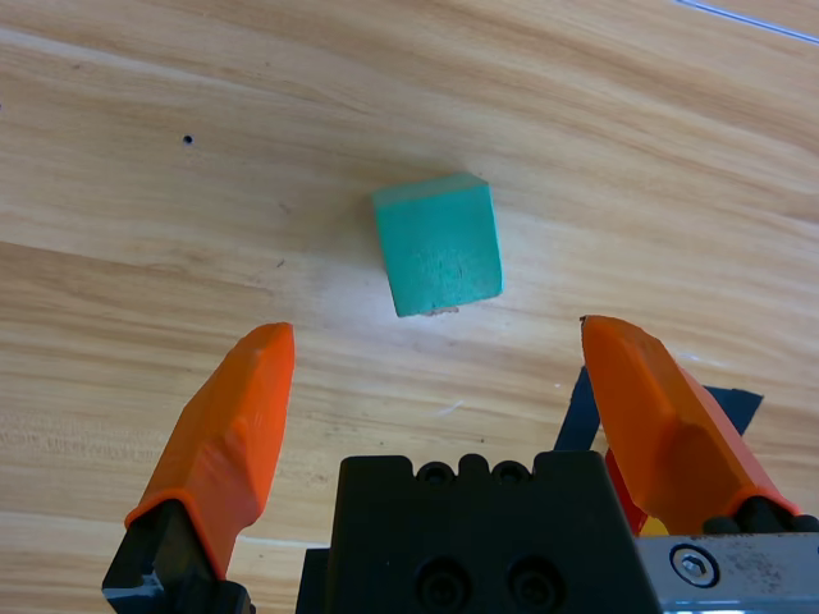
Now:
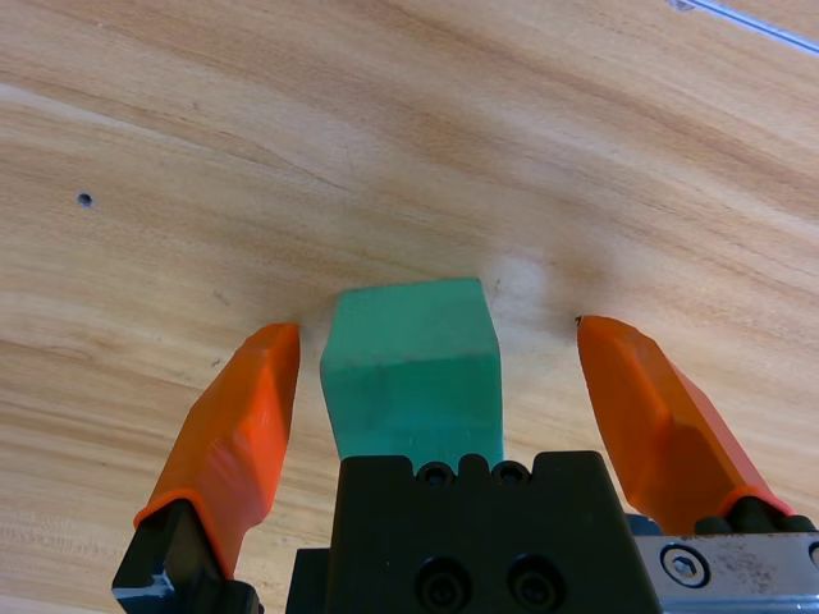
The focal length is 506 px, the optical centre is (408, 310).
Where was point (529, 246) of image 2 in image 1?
[499, 145]
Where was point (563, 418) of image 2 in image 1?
[543, 284]
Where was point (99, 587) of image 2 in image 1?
hidden
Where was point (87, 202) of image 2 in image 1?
[189, 142]
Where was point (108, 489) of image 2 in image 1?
[191, 395]
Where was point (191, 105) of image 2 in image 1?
[264, 64]
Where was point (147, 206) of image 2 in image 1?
[232, 140]
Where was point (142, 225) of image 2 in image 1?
[227, 156]
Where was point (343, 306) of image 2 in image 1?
[377, 194]
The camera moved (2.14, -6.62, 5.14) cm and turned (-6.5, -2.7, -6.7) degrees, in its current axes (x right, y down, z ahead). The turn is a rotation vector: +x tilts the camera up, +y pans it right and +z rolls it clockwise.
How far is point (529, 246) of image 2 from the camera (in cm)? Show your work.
Match in image 1: (499, 145)
Lens distortion: small
With the camera's turn undone = (499, 145) rotated by (6.5, 2.7, 6.7) degrees = (552, 91)
Parallax in y = 91 - 246 = -155 px
Pixels from centre = 91 - 310 = -219 px
Depth = (focal length · move down - pixels from centre · move ahead) / parallax = (506 · (-6.62) - (-219) · 5.14) / (-155) = (-3349.72 - (-1125.66)) / (-155) = -2224.06 / (-155) = 14.3 cm
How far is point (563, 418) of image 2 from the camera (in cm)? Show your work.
Match in image 1: (543, 284)
Lens distortion: small
With the camera's turn undone = (543, 284) rotated by (6.5, 2.7, 6.7) degrees = (576, 243)
Parallax in y = 243 - 418 = -175 px
Pixels from centre = 243 - 310 = -67 px
Depth = (focal length · move down - pixels from centre · move ahead) / parallax = (506 · (-6.62) - (-67) · 5.14) / (-175) = (-3349.72 - (-344.38)) / (-175) = -3005.34 / (-175) = 17.2 cm
